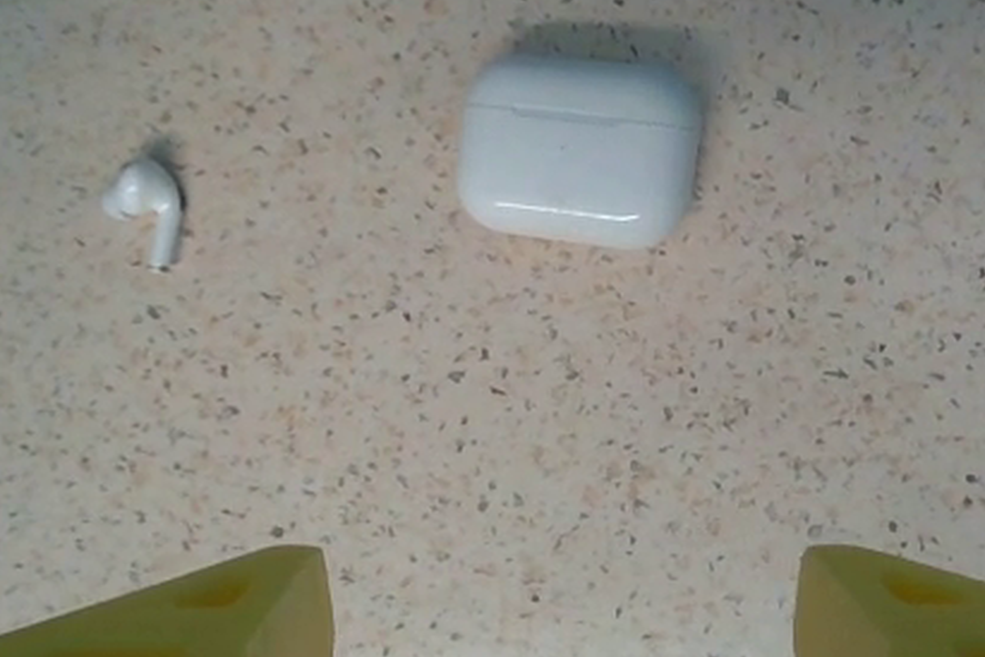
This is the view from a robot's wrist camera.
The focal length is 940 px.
The physical width of the white charging case comes out to 57 millimeters.
Ranking the white earbud at (x=142, y=188) and the white charging case by depth, the farther comes out as the white earbud.
